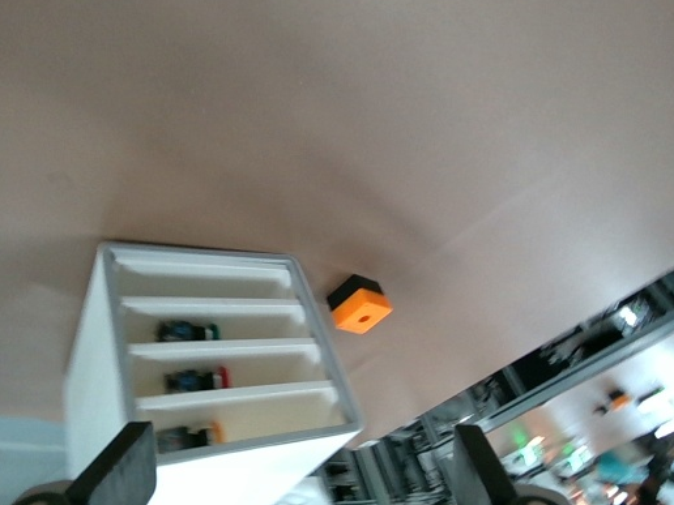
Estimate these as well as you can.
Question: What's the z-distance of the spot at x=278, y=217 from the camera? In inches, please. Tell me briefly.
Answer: The spot at x=278, y=217 lies at roughly 28.1 inches from the camera.

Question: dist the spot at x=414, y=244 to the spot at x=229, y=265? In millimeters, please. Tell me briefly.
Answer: Between the spot at x=414, y=244 and the spot at x=229, y=265, the distance is 329 millimeters.

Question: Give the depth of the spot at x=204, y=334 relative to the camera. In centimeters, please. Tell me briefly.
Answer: Measured from the camera, the spot at x=204, y=334 is 68.2 centimeters away.

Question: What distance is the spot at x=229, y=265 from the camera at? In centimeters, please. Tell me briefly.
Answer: The distance between the lens and the spot at x=229, y=265 is 72.3 centimeters.

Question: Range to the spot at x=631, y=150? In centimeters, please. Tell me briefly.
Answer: The depth of the spot at x=631, y=150 is 88.2 centimeters.

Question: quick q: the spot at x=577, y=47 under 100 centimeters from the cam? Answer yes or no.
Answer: Yes.

